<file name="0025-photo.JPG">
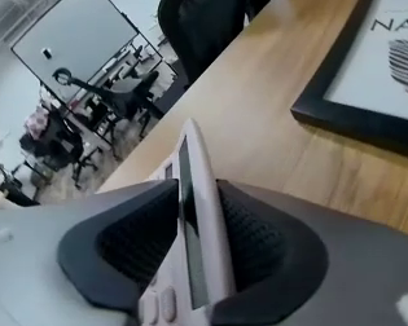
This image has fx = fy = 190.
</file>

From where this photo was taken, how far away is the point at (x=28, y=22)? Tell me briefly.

It's about 9.5ft away.

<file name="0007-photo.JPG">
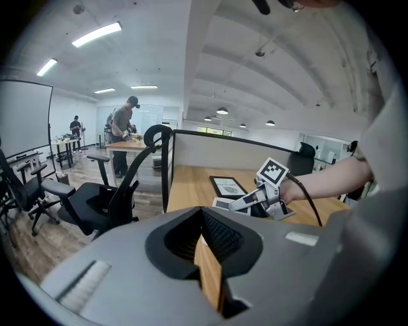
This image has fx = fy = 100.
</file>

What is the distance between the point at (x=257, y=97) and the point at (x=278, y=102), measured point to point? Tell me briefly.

Around 4.4ft.

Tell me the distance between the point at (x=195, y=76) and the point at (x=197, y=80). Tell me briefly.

Close to 1.0ft.

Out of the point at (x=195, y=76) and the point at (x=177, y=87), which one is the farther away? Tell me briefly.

The farther one is the point at (x=177, y=87).

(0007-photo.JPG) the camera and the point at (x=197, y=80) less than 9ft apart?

No

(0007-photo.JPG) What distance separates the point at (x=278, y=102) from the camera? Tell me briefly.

Roughly 13.7ft.

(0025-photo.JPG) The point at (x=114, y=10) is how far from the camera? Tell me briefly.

The point at (x=114, y=10) sits about 5.3ft away.

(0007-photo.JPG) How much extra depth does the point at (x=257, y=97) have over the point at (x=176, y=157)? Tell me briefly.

11.9ft more distance.

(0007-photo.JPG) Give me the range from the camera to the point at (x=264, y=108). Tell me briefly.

Around 17.4ft.

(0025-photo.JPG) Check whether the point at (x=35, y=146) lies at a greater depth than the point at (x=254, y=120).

Yes

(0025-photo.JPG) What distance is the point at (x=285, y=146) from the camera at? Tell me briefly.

0.5ft.

